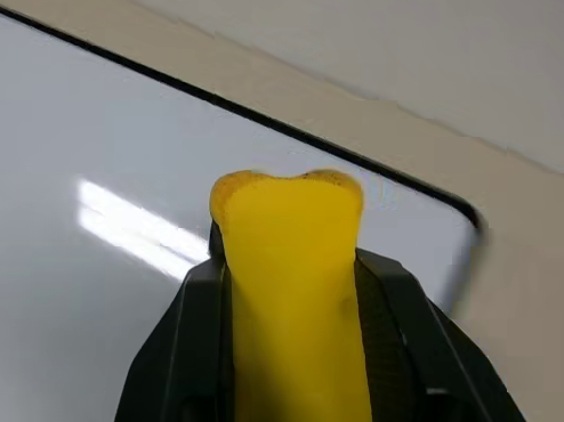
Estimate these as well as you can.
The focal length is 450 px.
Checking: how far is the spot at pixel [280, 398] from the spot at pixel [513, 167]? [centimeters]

14.7

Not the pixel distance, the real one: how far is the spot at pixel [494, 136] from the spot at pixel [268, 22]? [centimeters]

11.2

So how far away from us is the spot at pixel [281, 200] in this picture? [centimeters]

9.6

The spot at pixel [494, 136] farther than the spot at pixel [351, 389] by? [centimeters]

10.7

